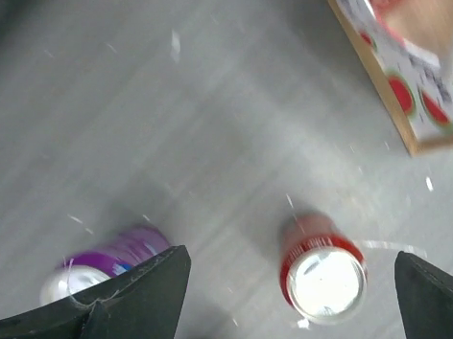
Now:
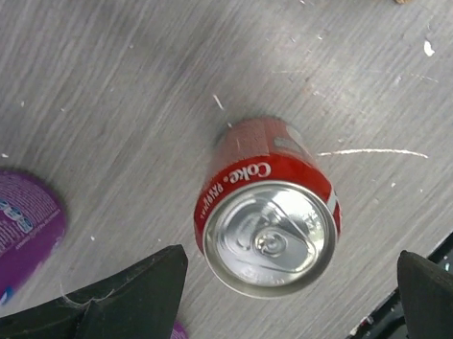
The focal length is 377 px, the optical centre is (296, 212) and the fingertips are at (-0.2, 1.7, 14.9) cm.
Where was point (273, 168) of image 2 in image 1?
[333, 241]
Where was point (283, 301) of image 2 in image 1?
out of view
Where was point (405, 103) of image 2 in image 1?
[412, 217]
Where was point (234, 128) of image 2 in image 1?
[299, 219]
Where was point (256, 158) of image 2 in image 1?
[322, 234]
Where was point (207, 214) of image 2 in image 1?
[292, 264]
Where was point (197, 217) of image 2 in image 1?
[284, 266]
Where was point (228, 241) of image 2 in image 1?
[302, 282]
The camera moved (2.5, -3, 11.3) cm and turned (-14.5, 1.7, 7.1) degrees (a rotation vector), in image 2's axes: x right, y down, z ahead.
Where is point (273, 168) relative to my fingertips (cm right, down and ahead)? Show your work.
Same point in image 1: (333, 241)
Lens distortion: small
Corrected for the turn = (333, 241) rotated by (14.5, -1.7, -7.1) degrees = (320, 141)
Disparity in x = 320 - 273 = 47 px
Pixels from centre = 320 - 296 = 24 px
Depth = (focal length × move right - pixels from centre × move ahead) / disparity = (377 × 2.5 - 24 × 11.3) / 47 = (942.5 - 271.2) / 47 = 671.3 / 47 = 14.3 cm
Right of the camera = (x - centre x) × depth / focal length = (273 - 296) × 14.3 / 377 = -0.9 cm
Down from the camera = (y - centre y) × depth / focal length = (168 - 212) × 14.3 / 377 = -1.7 cm
From the fingertips = (right, down, depth) - fingertips = (-0.9, -1.7, 14.3) - (-0.2, 1.7, 14.9) = (-0.7, -3.4, -0.6) cm
Would the fingertips close on that exact spot? no
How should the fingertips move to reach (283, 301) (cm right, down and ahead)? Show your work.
Same point in image 1: out of view, so can't triangulate
Depth ≈ 30.5 cm
Right of the camera = (x - centre x) × depth / focal length = (283 - 296) × 30.5 / 377 = -1.1 cm
Down from the camera = (y - centre y) × depth / focal length = (301 - 212) × 30.5 / 377 = 7.2 cm
From the fingertips = (right, down, depth) - fingertips = (-1.1, 7.2, 30.5) - (-0.2, 1.7, 14.9) = (-0.9, 5.5, 15.6) cm
Would the fingertips close on that exact spot? no
